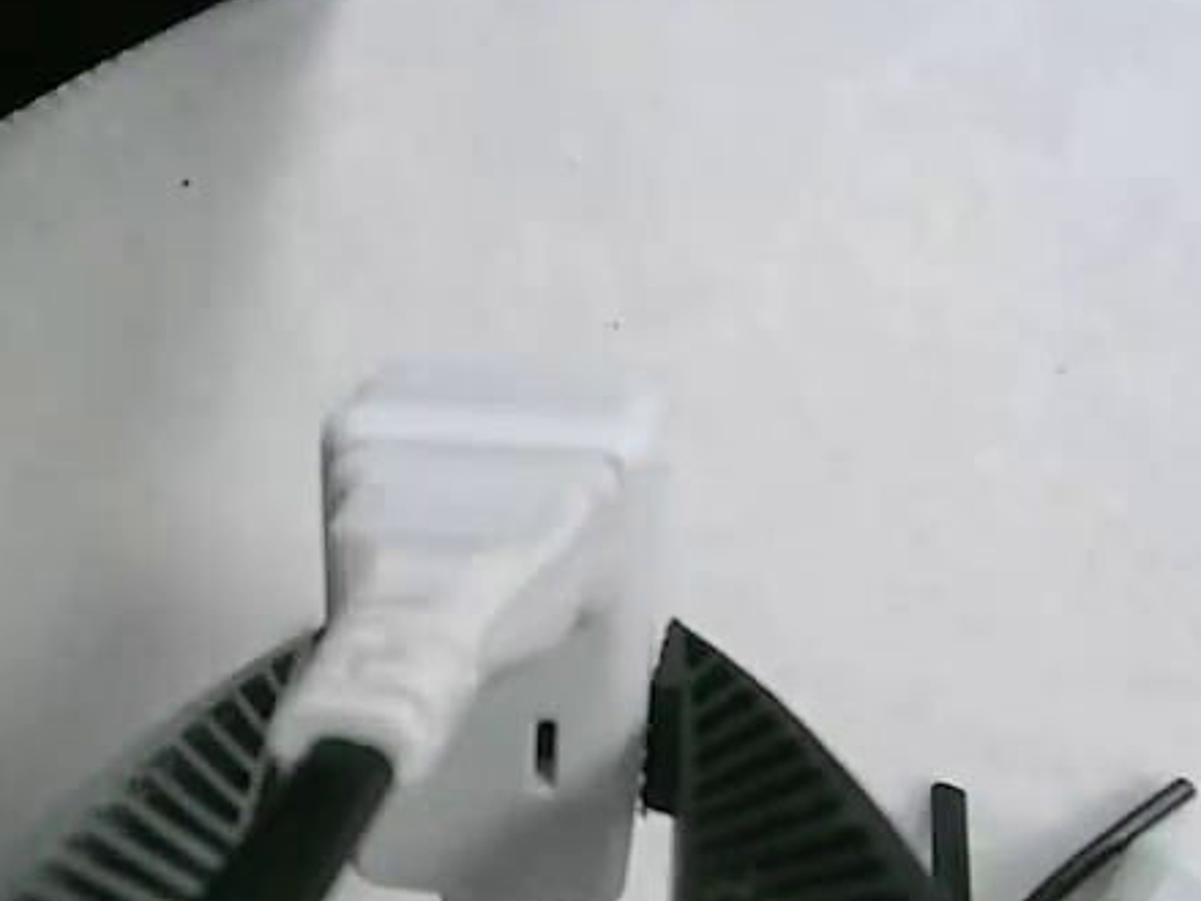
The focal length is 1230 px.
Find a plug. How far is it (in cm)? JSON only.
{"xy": [492, 495], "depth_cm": 10.9}
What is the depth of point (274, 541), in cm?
23.0
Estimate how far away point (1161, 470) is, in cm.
19.9
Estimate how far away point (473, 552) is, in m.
0.105
